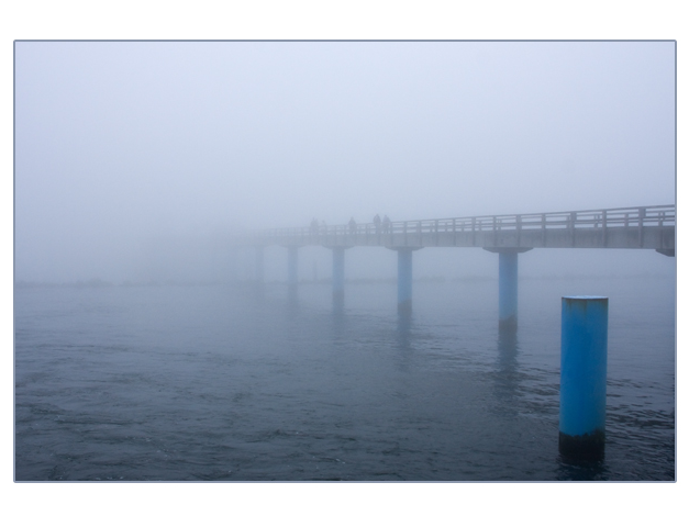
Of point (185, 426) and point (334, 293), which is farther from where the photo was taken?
point (334, 293)

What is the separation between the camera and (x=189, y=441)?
12474 millimetres

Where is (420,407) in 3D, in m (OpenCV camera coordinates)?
(1.91, 3.78, 15.16)

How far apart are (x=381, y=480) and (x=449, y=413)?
4670 mm

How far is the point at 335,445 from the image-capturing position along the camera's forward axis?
12143 millimetres

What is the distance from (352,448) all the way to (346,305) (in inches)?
1309

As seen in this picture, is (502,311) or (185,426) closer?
(185,426)

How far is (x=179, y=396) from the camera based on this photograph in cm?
1639

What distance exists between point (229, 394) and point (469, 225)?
1887cm

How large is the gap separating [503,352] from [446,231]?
11.9 metres

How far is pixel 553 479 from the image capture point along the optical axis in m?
10.3

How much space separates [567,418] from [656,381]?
29.7ft

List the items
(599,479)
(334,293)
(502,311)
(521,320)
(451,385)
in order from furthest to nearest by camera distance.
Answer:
(334,293), (521,320), (502,311), (451,385), (599,479)

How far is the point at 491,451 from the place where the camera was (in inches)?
462

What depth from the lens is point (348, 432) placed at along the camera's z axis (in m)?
13.0

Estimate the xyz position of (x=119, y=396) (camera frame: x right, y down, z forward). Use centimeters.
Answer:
(-618, 382, 1653)

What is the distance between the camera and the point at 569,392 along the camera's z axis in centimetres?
1086

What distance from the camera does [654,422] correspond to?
13.8 metres

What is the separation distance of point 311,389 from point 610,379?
9.25m

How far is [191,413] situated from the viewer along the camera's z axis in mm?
14678

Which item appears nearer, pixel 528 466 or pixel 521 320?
pixel 528 466

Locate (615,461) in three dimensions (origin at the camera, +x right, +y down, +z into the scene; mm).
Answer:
(4993, 3751, 11060)

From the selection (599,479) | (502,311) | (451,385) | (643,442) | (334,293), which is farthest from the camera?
(334,293)
